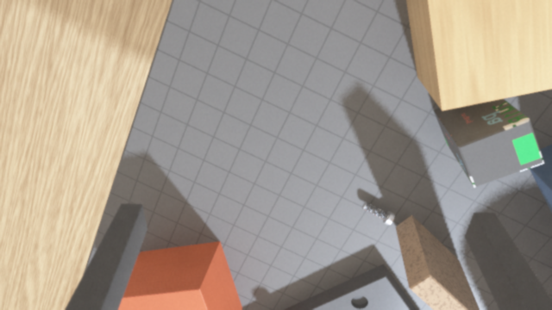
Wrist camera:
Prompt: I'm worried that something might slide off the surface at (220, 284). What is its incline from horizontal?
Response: 90 deg

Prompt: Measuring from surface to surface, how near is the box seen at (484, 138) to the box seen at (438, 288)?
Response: 57 mm

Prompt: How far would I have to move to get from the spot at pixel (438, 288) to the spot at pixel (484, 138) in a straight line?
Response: 92 mm

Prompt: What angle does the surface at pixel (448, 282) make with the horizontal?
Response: 90 deg

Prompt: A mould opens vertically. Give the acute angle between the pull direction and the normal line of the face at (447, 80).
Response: 0 deg

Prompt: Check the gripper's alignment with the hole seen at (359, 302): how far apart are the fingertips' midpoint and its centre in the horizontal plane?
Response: 165 mm

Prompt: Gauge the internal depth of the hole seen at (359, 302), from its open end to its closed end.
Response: 4 mm

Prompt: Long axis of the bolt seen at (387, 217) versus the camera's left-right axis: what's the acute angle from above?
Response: 27 deg

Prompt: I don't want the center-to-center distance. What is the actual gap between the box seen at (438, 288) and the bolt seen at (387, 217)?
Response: 8 mm

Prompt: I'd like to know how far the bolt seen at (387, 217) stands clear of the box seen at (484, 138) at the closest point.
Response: 60 mm

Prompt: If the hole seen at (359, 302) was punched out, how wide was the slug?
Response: 13 mm

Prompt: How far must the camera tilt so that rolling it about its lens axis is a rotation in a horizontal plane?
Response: 24 deg

